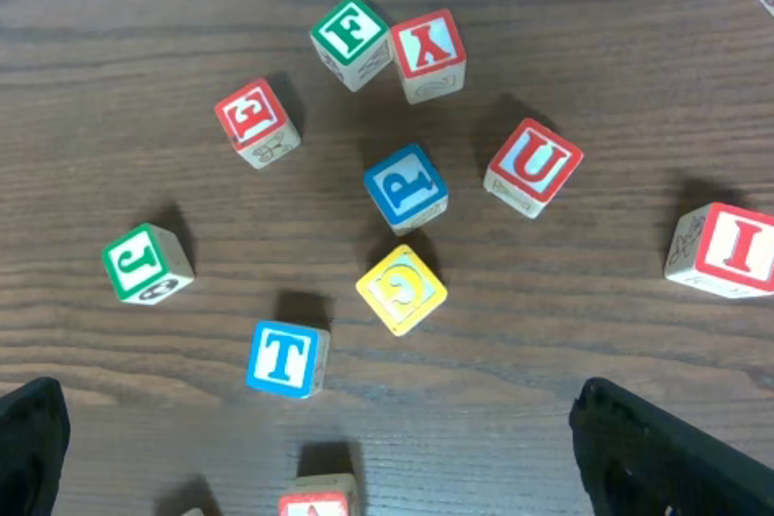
If x-coordinates increased from the right edge toward the left edge, would the yellow cube at 403,292 have a lower x-coordinate than the pale block at 144,259?
A) yes B) no
A)
A guess about which side of the yellow cube at 403,292 the pale block at 144,259 is on turned out incorrect. Which side was guessed, right or left?
A) left B) right
B)
